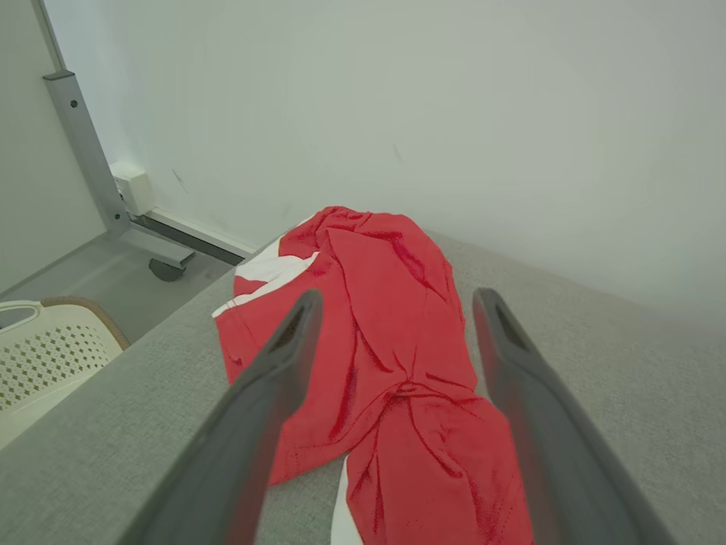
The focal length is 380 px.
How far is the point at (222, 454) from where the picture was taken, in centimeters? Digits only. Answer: 6.3
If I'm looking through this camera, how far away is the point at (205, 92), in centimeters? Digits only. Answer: 62.6
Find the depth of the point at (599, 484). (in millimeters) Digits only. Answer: 52
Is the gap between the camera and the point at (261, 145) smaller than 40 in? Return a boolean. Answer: True
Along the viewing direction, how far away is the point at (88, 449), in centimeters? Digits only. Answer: 22.2
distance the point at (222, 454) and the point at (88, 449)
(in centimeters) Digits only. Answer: 22.2
